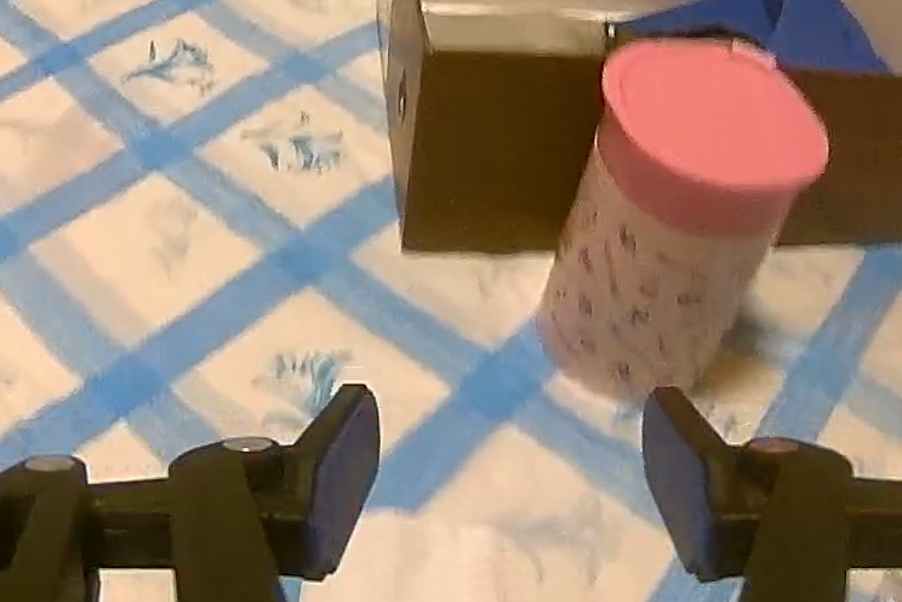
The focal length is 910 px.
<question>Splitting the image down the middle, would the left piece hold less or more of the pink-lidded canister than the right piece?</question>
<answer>less</answer>
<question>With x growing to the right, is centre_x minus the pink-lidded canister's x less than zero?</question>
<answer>yes</answer>
